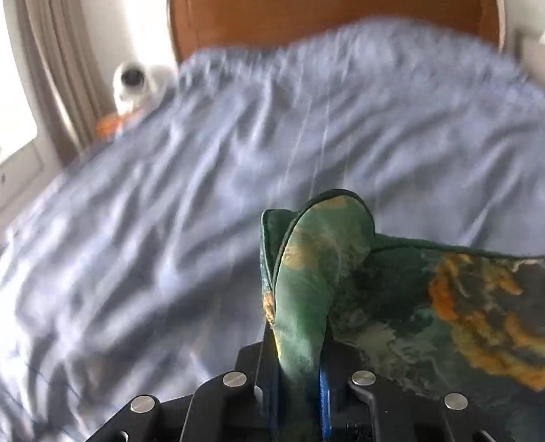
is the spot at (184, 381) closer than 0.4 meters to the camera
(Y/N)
Y
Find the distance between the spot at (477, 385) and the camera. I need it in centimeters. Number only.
13.7
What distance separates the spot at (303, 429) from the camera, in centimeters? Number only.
7.4
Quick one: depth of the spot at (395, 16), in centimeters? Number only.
111.7
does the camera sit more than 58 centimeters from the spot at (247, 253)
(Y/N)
N
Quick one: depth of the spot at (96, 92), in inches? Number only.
73.3
